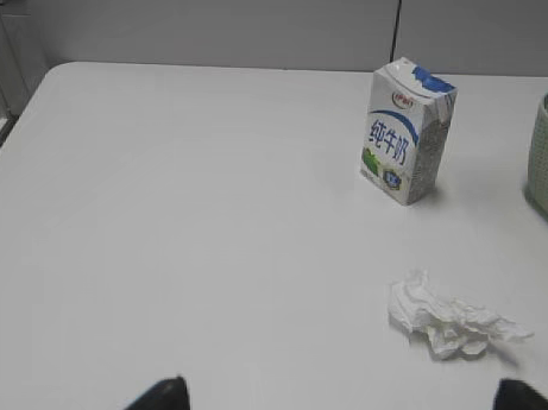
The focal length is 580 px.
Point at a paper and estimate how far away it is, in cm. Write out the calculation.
Pixel: (457, 326)
Opposite edges: (435, 354), (465, 303)
Size in pixels = √((465 − 435)² + (354 − 303)²) = 59 px
Real size ≈ 4.1 cm
Depth = focal length × real size ÷ size in pixels = 580 × 4.1 ÷ 59 = 40.3 cm
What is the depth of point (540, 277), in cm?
45.9
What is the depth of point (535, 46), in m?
0.680
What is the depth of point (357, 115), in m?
0.610
